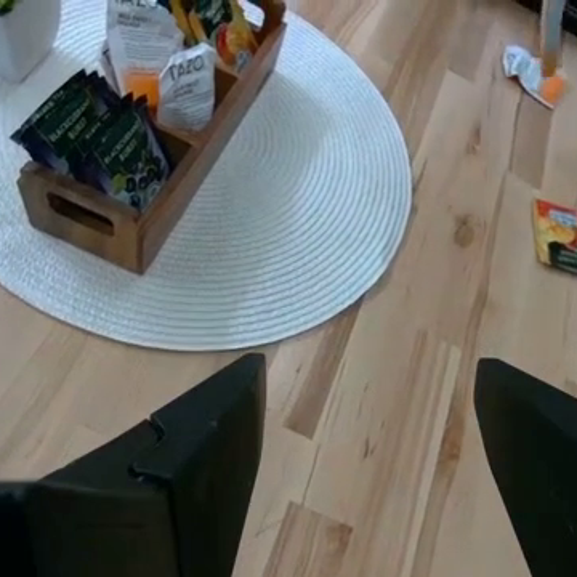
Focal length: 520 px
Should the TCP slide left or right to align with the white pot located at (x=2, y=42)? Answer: left
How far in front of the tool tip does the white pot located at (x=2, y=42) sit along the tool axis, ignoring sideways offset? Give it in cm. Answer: 28.0 cm
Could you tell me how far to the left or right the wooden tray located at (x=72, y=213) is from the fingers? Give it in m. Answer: left by 0.172 m
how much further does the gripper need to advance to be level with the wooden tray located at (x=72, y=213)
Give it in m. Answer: 0.217 m
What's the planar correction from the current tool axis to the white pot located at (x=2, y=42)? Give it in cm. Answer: left by 23.2 cm, then up by 9.5 cm
